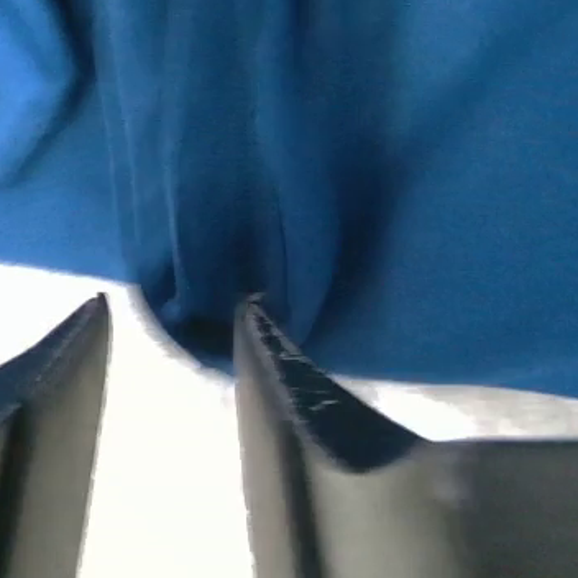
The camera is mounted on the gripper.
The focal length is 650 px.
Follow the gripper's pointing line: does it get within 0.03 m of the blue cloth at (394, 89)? No.
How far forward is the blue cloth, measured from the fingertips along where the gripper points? 0.045 m.
